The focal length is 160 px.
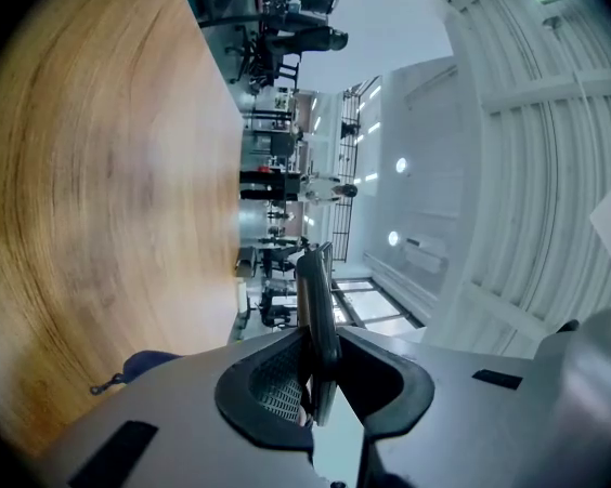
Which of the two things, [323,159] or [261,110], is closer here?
[261,110]

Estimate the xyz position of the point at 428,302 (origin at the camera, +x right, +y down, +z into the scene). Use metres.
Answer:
(3.368, 1.622, 3.673)

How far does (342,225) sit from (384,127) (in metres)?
4.465

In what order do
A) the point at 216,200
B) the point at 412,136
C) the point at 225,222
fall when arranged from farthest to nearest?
the point at 412,136
the point at 225,222
the point at 216,200

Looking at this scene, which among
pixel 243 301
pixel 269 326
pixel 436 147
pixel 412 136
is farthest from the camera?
pixel 412 136

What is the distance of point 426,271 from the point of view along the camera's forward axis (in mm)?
4193

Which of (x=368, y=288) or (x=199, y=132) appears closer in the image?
(x=199, y=132)

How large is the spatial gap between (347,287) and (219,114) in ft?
19.001

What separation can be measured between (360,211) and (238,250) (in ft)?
20.294

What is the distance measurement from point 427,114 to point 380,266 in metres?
5.667

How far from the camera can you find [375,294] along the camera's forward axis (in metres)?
5.179

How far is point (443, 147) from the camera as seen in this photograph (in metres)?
3.441

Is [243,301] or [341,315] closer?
[243,301]

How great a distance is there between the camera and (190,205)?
0.382 meters

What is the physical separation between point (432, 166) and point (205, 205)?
588.8 centimetres

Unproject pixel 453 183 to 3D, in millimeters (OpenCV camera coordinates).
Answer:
(4002, -1701, 3345)

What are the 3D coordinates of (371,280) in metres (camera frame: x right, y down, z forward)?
(2.568, 1.456, 6.048)

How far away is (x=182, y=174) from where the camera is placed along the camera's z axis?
0.329 metres

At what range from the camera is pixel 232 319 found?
72.0cm

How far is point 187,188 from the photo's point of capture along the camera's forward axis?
0.362 m

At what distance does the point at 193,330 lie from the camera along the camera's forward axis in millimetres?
368

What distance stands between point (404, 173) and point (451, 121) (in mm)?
2381

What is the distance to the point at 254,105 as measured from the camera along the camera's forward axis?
2.506 m
